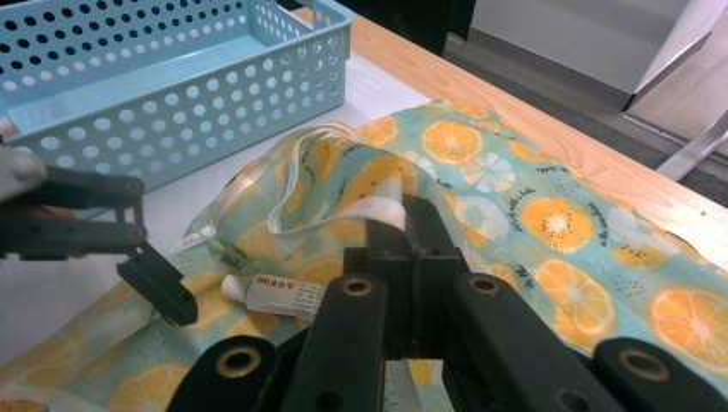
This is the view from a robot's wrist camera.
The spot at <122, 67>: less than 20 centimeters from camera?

Nope

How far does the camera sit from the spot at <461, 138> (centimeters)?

32.1

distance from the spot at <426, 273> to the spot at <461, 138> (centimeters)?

26.3

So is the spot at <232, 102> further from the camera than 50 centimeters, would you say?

Nope

